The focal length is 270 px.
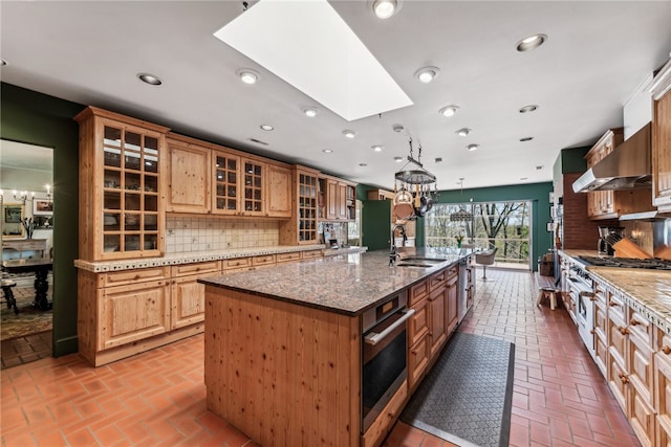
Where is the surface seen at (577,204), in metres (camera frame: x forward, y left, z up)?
(4.17, -3.68, 0.29)

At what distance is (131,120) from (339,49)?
7.22ft

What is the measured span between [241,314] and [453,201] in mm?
8587

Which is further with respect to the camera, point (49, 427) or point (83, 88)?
point (83, 88)

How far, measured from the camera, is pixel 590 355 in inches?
102

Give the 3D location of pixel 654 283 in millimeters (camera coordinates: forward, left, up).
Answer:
(1787, -2087, -391)

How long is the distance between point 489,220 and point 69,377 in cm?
983

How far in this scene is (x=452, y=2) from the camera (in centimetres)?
143

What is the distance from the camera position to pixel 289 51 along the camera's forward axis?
6.97 feet

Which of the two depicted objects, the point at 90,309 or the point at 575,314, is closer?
the point at 90,309

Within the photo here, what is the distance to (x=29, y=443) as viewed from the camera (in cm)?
161

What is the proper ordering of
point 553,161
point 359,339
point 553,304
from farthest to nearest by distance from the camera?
1. point 553,161
2. point 553,304
3. point 359,339

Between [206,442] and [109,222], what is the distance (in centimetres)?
227

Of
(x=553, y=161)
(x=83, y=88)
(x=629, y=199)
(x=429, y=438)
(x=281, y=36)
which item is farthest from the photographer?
(x=553, y=161)

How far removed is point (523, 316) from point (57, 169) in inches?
227

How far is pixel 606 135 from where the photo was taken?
3.24m

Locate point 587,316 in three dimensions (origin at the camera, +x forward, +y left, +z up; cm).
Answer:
(252, -233, -86)

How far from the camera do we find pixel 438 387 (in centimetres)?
215

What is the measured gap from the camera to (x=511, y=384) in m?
2.19

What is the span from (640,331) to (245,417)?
2.26 m

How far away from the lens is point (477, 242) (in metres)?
9.03

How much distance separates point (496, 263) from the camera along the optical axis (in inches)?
350

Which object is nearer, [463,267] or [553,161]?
[463,267]
